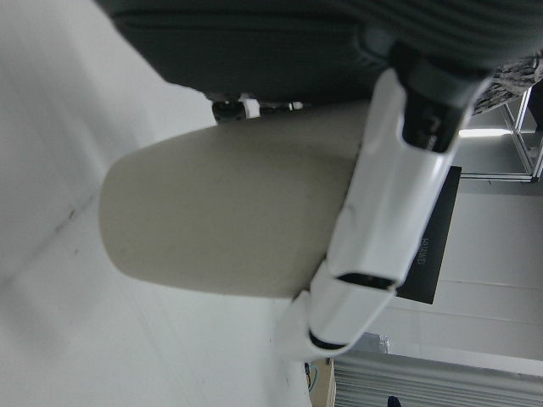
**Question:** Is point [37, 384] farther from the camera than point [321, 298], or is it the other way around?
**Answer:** point [37, 384]

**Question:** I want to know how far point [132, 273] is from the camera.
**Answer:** 0.144m

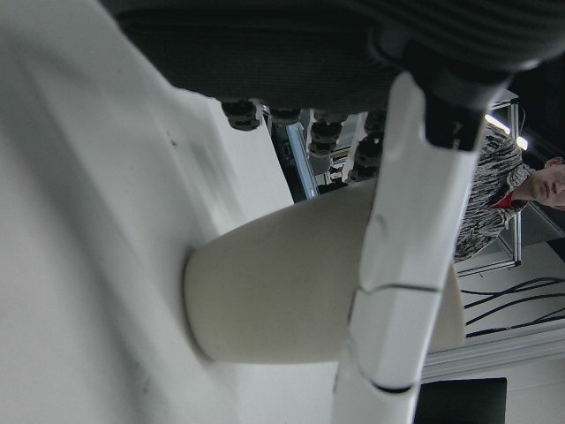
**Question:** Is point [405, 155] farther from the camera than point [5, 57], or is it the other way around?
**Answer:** point [5, 57]

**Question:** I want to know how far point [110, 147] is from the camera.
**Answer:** 0.149m

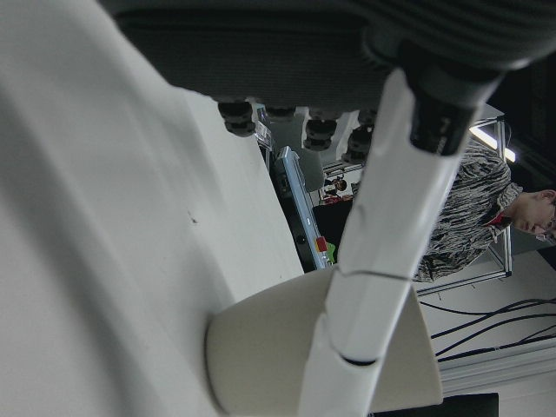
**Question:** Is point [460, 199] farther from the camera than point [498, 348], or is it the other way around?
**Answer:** point [460, 199]

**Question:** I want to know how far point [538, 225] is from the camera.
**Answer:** 1.447m

